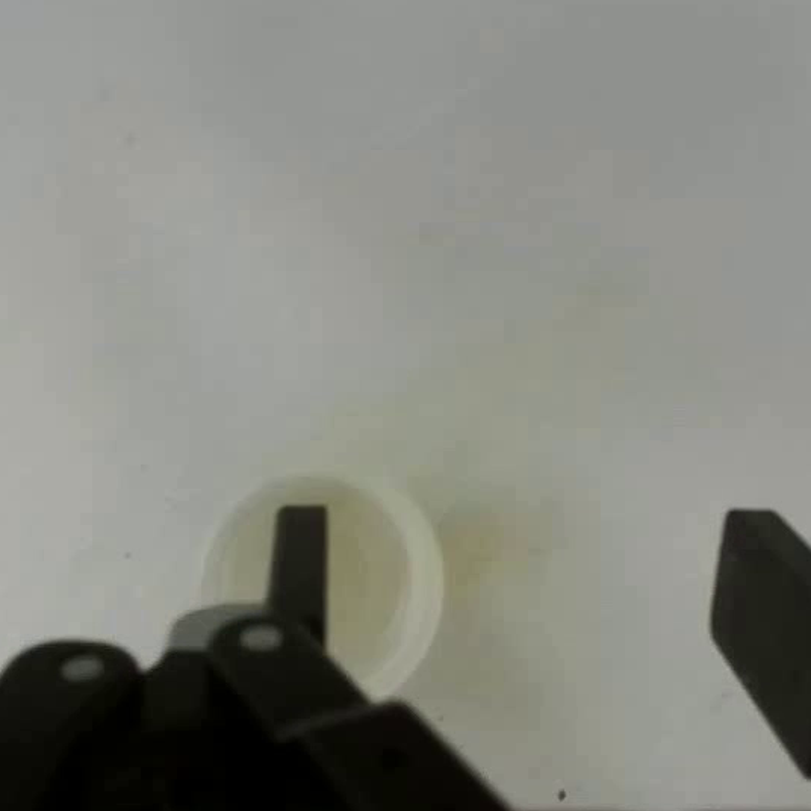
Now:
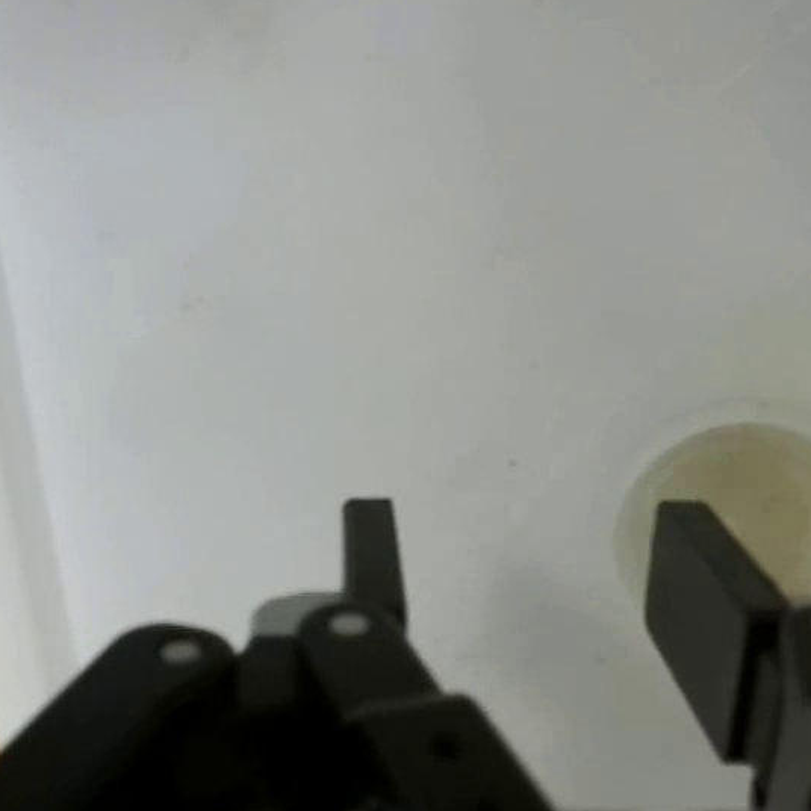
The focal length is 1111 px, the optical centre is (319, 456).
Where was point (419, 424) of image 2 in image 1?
[37, 520]
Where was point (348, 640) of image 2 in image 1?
on the gripper
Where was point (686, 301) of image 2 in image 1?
[270, 401]
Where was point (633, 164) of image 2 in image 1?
[217, 282]
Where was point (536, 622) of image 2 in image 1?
hidden
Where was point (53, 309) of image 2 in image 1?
out of view
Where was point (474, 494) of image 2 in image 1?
[93, 583]
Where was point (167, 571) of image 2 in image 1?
out of view
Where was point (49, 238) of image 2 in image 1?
out of view
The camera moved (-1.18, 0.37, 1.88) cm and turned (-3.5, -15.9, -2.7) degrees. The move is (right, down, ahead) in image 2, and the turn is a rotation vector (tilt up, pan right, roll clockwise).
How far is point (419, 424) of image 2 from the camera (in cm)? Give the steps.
Same point in image 1: (37, 520)
Lens distortion: small
Corrected for the turn = (37, 520) rotated by (3.5, 15.9, 2.7) degrees = (350, 445)
Shift in x = 350 - 419 = -69 px
Pixels from centre = 350 - 319 = 31 px
Depth = (focal length * move right - pixels from centre * move ahead) / shift = (1111 * (-1.18) - 31 * 1.88) / (-69) = (-1310.98 - 58.28) / (-69) = -1369.26 / (-69) = 19.8 cm
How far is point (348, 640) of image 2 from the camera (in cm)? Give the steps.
Same point in image 1: it moves with the camera, so can't triangulate
Estimated depth: about 12.2 cm
